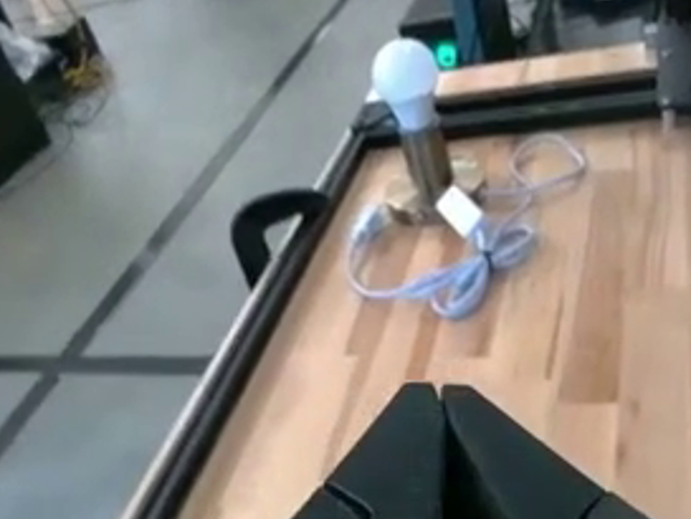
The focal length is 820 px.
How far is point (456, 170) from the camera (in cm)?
78.6
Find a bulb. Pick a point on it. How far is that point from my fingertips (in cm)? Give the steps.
Where the fingertips would meet: at (443, 440), depth: about 11.0 cm
Bulb: at (403, 62), depth: about 70.1 cm
Ahead = object depth - fingertip depth = 70.1 - 11.0 = 59.1 cm
Right of the fingertips: about 2.1 cm
Down from the fingertips: about -22.0 cm
Distance = sqrt(ahead^2 + right^2 + down^2) = sqrt(59.1^2 + 2.1^2 + (-22.0)^2) = 63.1 cm
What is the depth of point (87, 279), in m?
2.78
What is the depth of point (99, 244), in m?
2.96
